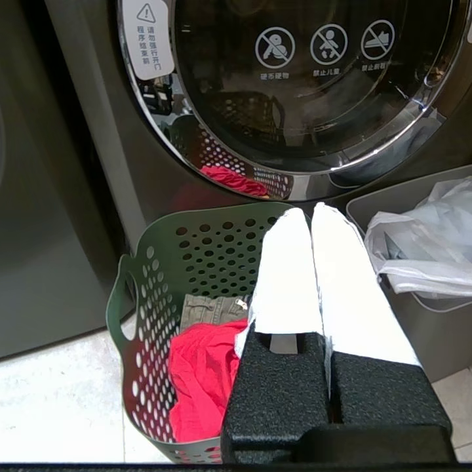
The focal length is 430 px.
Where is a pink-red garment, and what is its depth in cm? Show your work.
Position in the image: (224, 176)
Endpoints: (204, 166), (267, 195)
Size in pixels = sqrt((267 - 204)**2 + (195 - 166)**2) = 69 px
Physical size ~ 12.1 cm
Depth = focal length * physical size / size in pixels = 430 * 12.1 / 69 = 75.4 cm
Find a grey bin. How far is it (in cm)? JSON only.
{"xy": [457, 328], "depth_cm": 70.4}
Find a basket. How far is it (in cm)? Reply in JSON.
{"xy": [195, 257], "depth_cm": 79.6}
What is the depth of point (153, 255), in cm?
72.3
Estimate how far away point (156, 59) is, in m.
0.546
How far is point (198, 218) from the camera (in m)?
0.744
